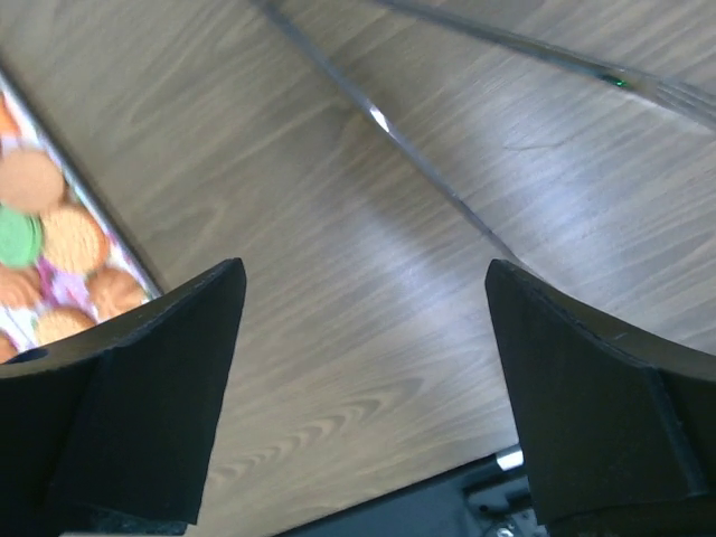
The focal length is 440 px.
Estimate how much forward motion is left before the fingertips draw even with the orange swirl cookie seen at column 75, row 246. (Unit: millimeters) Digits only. 114
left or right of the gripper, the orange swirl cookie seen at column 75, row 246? left
